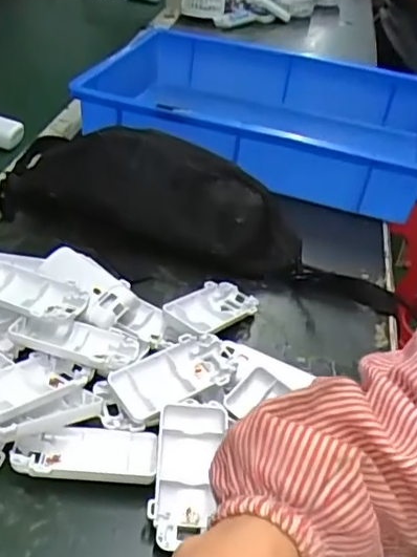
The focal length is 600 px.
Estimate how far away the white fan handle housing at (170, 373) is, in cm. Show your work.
Edges: (117, 401), (223, 350)
Actual size: about 8.6 cm
Apparent size = sqrt((223 - 117)^2 + (401 - 350)^2) = 118 px
Distance = focal length * actual size / apparent size = 600 * 8.6 / 118 = 43.7 cm
